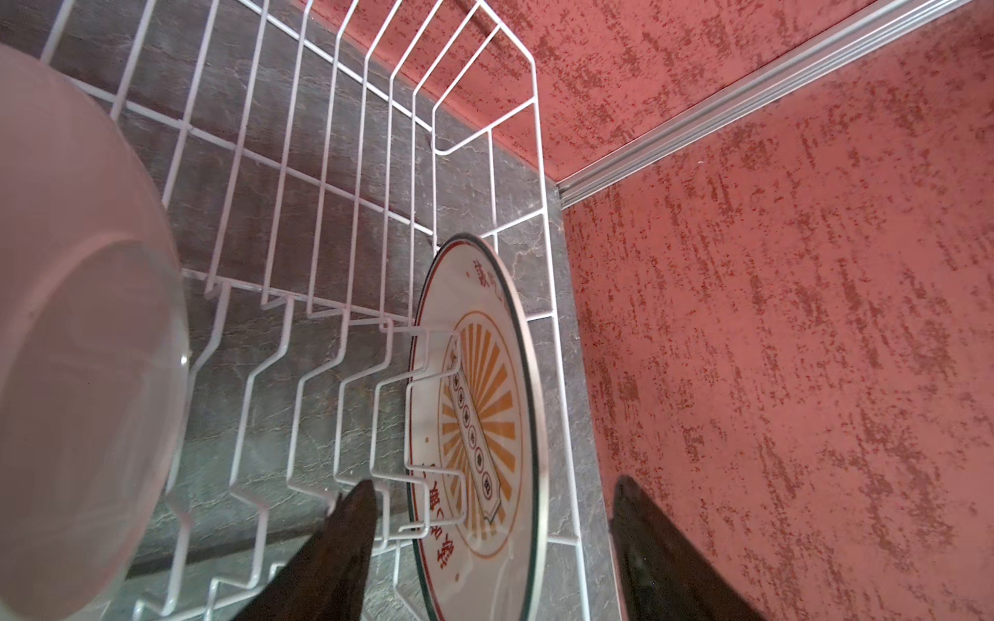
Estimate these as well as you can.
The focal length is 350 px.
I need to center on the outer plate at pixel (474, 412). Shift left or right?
left
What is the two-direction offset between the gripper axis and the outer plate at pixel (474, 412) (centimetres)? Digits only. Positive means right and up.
(-1.1, -5.2)
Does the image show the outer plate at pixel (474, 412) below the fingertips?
no
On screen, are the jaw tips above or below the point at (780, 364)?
below
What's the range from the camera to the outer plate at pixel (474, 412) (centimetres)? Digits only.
19.9
